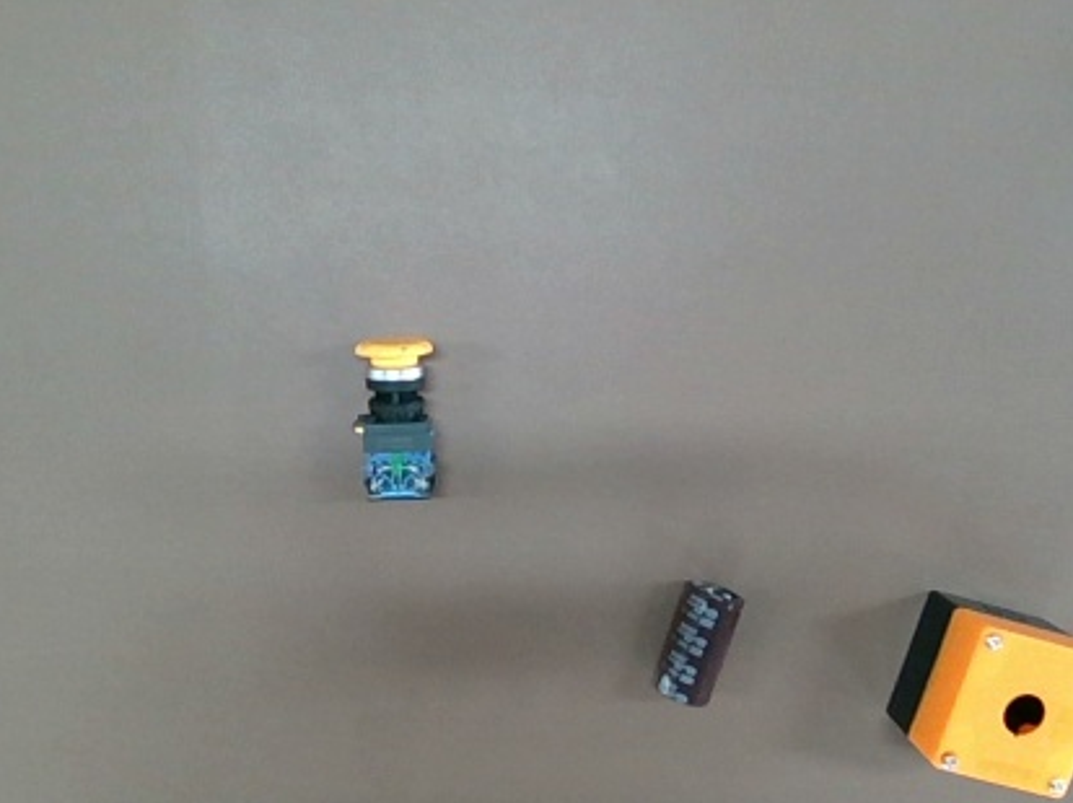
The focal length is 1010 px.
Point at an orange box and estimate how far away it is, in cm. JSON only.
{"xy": [1001, 692], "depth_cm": 49.2}
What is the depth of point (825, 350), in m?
0.521
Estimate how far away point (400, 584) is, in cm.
54.4
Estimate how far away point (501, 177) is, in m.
0.503
